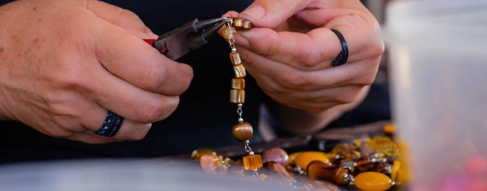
If you measured straight from the yellow bead at (x=310, y=158) to the pliers at (x=186, y=37) with a ruler, what would you get in centimeters?
=> 11.1 cm
Can you measure the black ring at (x=344, y=51) to the loose bead at (x=328, y=172) in centimeters?
=> 9.7 cm
What is the length of the black ring at (x=344, y=51) at its widest or tallest, whichever is longer in centimeters?
=> 2.2 cm
How long do you think the loose bead at (x=328, y=172) is in centimeters?
=> 2.5 cm
Length of the yellow bead at (x=310, y=158) in centimeters?
=> 2.0 cm
The beaded chain — depth in centimeters?
=> 54.6 cm
